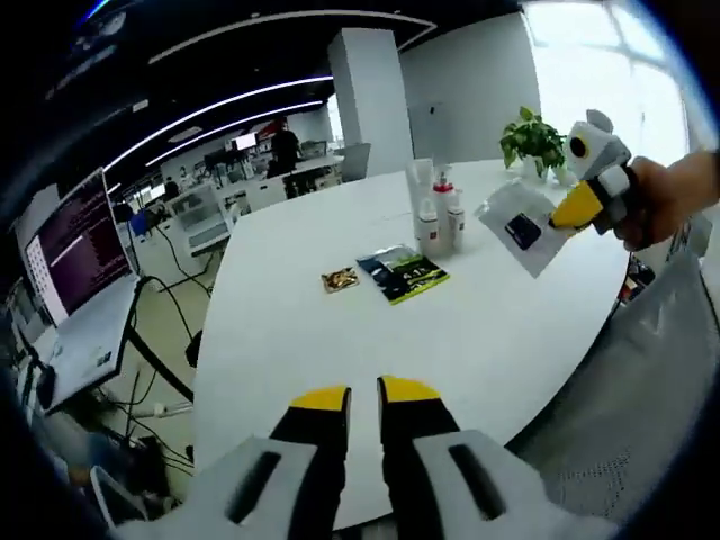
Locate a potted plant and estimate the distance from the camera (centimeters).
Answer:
(533,137), 72.7 centimeters

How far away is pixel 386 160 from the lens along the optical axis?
2885 mm

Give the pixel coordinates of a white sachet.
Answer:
(515, 226)

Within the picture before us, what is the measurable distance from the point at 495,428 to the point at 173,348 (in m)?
2.044

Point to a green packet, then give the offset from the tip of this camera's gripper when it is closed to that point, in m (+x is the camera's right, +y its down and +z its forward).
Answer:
[405, 273], offset (0.074, -0.044, 0.286)

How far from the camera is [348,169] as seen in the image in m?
2.317

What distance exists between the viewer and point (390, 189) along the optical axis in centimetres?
91.7

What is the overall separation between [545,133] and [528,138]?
0.109m

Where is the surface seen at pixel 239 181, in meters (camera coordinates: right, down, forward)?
(-1.792, -1.264, 2.890)

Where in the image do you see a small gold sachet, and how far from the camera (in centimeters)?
(340, 278), 43.6 centimeters

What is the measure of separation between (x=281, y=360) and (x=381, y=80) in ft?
10.734

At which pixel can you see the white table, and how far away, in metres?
[338,338], 0.316 metres

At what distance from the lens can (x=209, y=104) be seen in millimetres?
3025

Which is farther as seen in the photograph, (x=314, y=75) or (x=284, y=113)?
(x=284, y=113)

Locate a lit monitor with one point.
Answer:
(70, 242)

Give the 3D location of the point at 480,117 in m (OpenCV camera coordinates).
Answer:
(1.429, -1.867, 2.205)

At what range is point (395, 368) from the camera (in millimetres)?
260

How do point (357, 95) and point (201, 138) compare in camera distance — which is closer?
point (357, 95)

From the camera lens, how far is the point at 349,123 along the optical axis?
2738 mm

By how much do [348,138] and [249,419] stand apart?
3.367 m

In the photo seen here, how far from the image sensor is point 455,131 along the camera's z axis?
104.44 inches

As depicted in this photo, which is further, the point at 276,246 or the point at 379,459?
the point at 276,246

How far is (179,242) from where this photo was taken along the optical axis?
188.1cm
